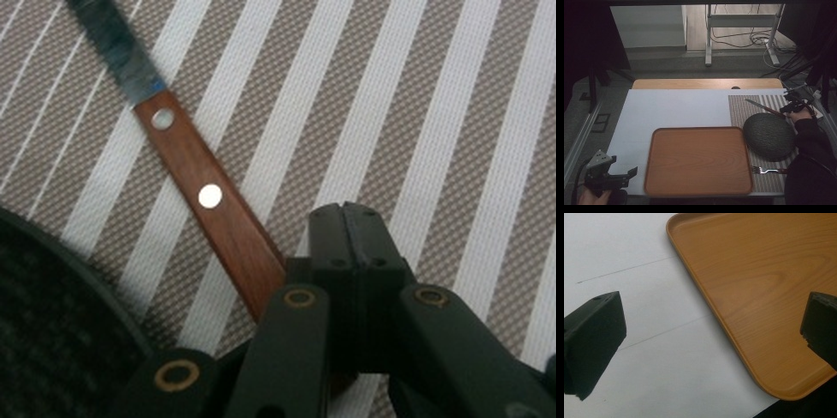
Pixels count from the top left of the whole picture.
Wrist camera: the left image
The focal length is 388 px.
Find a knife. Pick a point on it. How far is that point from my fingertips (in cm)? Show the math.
Where the fingertips would meet: at (335, 235), depth ≈ 11.2 cm
Knife: at (194, 179), depth ≈ 11.1 cm
Ahead = object depth − fingertip depth = 11.1 − 11.2 = -0.1 cm
Right of the fingertips ≈ -4.0 cm
Down from the fingertips ≈ -1.6 cm
Straight-line distance = √(ahead² + right² + down²) = √((-0.1)² + (-4.0)² + (-1.6)²) = 4.3 cm
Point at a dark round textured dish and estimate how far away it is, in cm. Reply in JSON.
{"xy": [9, 311], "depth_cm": 9.5}
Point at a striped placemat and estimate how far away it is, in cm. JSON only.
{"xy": [460, 114], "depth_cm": 11.8}
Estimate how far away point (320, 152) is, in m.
0.117
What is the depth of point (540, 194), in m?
0.113
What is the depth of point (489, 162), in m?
0.115
